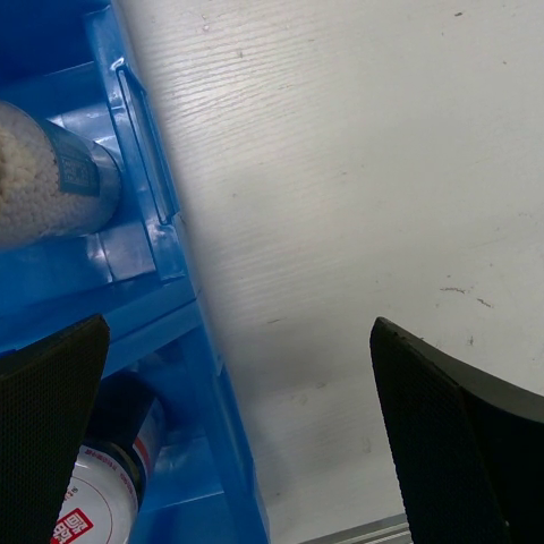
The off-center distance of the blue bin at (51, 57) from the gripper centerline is 4 in to the left.
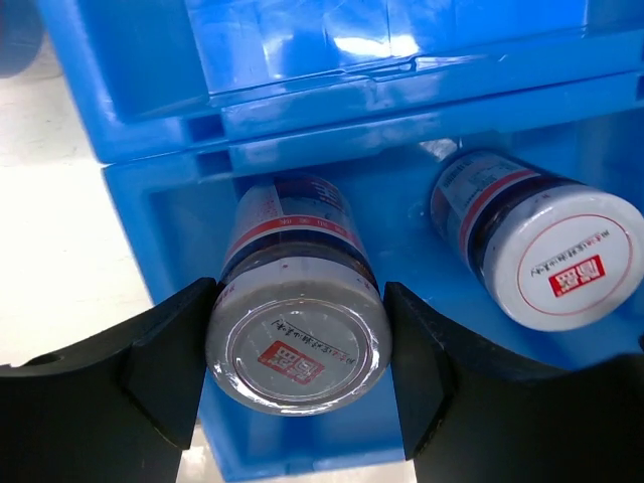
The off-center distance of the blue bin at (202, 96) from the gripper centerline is 2 in to the left.
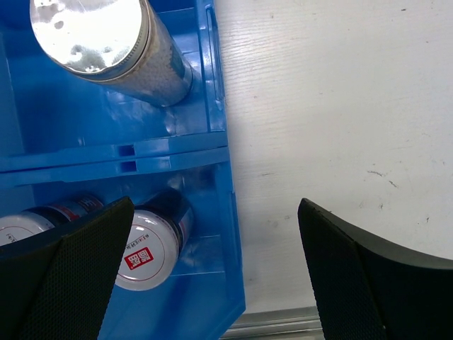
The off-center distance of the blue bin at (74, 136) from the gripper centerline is 6 in to the left.
